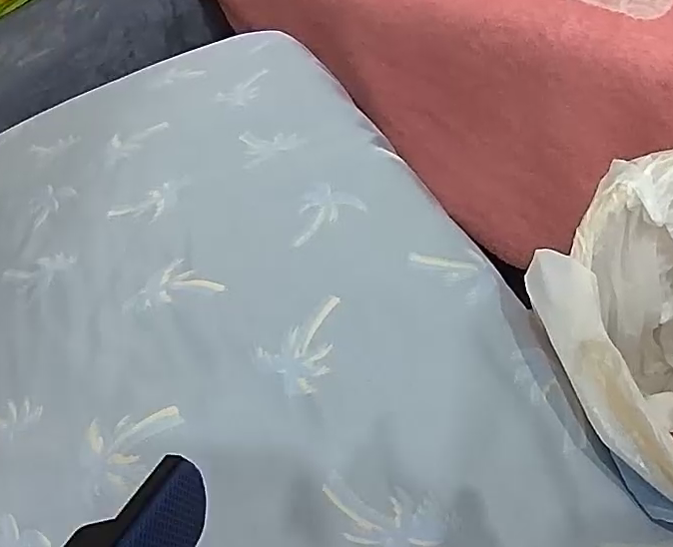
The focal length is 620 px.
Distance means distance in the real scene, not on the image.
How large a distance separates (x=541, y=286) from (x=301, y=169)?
0.184 meters

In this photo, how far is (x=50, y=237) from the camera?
0.380 metres

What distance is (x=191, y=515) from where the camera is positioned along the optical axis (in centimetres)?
10.9

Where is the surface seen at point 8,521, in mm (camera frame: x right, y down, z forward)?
(-157, 111, 239)

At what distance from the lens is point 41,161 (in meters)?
0.459

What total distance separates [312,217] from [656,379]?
28.0 centimetres

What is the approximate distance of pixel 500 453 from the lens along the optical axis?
0.220 m

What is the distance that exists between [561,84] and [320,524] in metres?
0.332

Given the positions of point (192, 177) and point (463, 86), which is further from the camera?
point (463, 86)

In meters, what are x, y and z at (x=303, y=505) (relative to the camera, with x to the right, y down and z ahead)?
(-0.015, 0.088, 0.223)

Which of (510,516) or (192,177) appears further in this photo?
(192,177)

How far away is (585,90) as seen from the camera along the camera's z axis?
0.382 meters

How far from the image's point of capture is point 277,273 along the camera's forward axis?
0.313 m

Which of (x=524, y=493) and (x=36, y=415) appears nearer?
(x=524, y=493)

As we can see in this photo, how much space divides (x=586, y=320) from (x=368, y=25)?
384mm

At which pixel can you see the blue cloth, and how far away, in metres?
(86, 328), 0.314 metres

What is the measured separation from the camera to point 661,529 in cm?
18.2

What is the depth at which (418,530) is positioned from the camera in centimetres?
20.7
